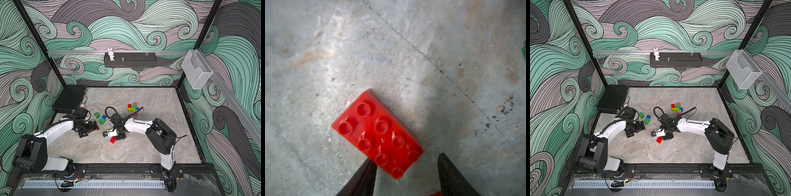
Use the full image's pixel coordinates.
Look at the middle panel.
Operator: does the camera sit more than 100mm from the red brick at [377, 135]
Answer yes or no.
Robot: no
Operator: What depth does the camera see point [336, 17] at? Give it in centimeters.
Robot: approx. 8.6cm
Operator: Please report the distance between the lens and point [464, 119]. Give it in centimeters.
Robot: approx. 11.0cm
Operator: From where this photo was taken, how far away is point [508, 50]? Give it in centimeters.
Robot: approx. 10.3cm
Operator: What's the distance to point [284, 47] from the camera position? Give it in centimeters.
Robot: approx. 8.6cm
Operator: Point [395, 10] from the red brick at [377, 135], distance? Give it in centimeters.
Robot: approx. 9.2cm
